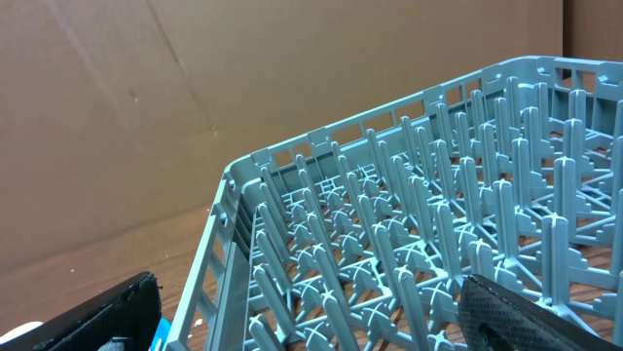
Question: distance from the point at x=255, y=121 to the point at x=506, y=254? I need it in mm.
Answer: 453 mm

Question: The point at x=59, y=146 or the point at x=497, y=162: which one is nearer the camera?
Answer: the point at x=497, y=162

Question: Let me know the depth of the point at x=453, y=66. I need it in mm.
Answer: 575 mm

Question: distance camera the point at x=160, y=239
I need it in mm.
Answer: 589 mm

